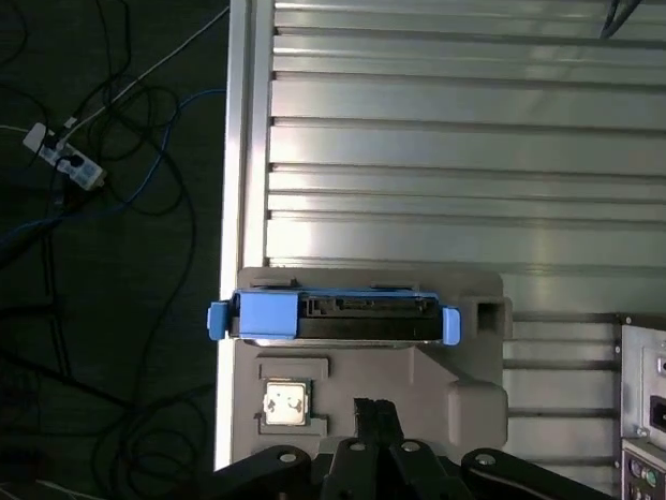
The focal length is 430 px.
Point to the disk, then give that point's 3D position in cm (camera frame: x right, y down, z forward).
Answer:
[365, 317], at (1.5, 3.1, 19.5)

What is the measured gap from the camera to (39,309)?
1.10 metres

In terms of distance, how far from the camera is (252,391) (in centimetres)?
33.2

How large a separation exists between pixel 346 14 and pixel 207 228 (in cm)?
87.1

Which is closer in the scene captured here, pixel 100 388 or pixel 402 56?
pixel 402 56

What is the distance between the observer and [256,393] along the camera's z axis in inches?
13.04

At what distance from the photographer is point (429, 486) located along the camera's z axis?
0.09 m

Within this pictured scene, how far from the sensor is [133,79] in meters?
1.15

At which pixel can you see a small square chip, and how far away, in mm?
[284, 403], 323 mm

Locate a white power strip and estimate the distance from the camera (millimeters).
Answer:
(63, 157), 1106 millimeters

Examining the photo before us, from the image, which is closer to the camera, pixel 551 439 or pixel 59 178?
pixel 551 439

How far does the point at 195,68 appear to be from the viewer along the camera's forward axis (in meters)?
1.16

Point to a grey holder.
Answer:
(423, 370)

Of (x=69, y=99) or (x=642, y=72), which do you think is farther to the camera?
(x=69, y=99)

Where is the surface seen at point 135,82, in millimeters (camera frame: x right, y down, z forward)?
(-532, -453, 1149)

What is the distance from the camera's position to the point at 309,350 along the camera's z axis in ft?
1.11

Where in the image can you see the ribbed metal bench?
(477, 157)

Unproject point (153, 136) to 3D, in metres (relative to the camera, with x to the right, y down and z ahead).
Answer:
(-0.481, -0.304, 1.145)

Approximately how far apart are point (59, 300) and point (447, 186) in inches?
45.03

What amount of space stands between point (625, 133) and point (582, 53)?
0.08m

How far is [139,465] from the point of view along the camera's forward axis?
1.13 m

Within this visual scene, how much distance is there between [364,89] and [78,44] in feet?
3.75
